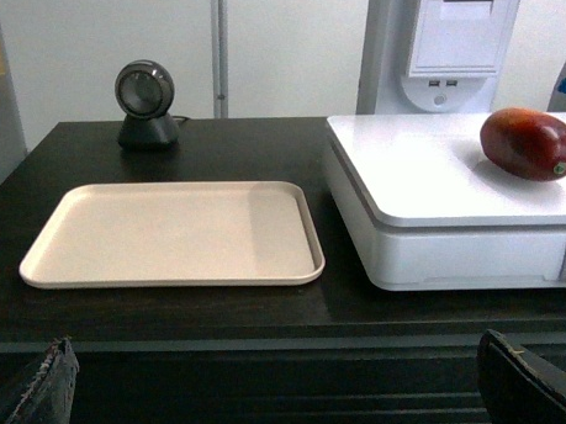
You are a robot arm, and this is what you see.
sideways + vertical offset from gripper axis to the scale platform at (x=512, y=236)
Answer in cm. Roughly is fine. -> 22 to the right; 13 down
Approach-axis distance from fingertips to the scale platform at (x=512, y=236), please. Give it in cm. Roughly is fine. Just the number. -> 28
